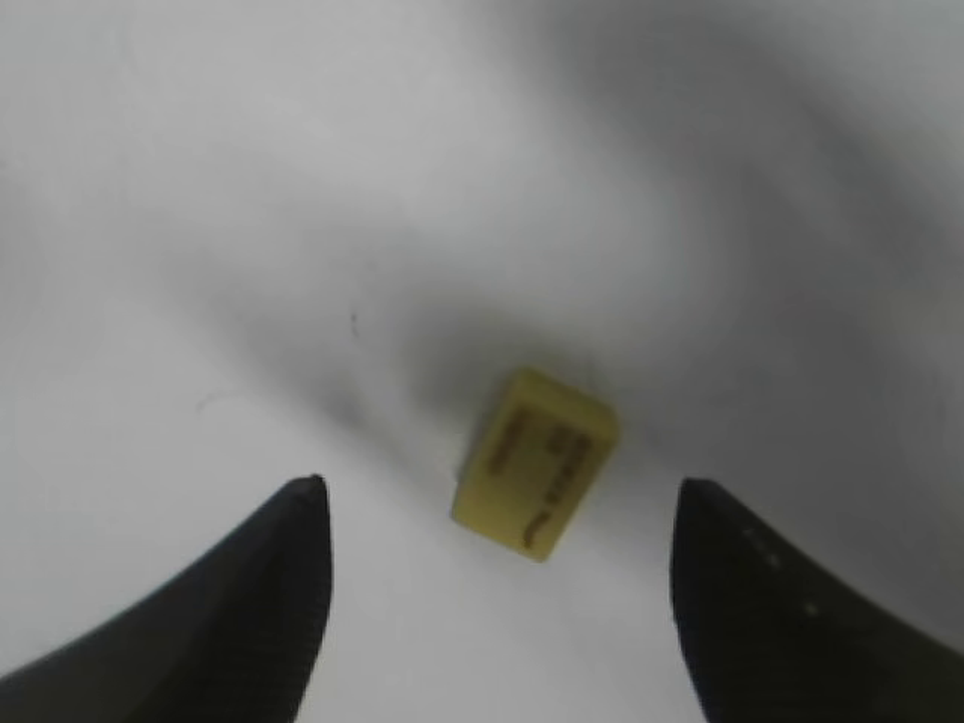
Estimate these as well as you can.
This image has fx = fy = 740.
Input: What's the actual width across the small yellow eraser?
(A) 26 mm
(B) 14 mm
(C) 48 mm
Output: A
Input: Find the distance between the small yellow eraser and the camera.
(A) 223 mm
(B) 143 mm
Output: B
